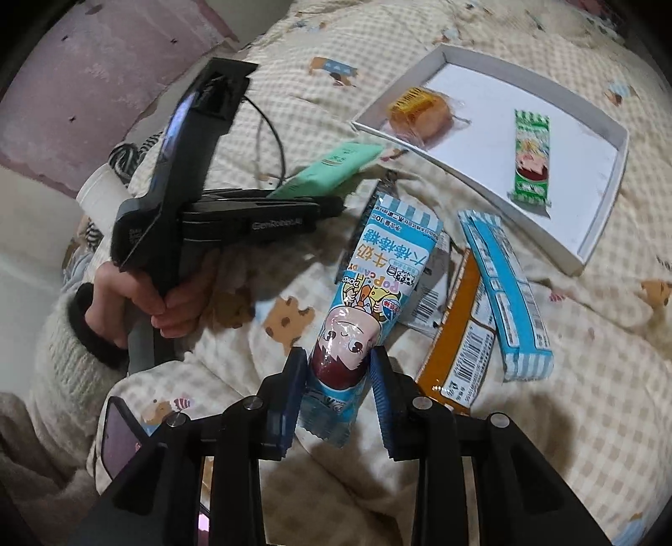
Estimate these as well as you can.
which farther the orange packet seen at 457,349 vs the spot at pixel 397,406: The orange packet seen at 457,349.
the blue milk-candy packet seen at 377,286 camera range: 119mm.
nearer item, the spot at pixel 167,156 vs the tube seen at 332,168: The spot at pixel 167,156.
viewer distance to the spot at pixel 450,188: 188mm.
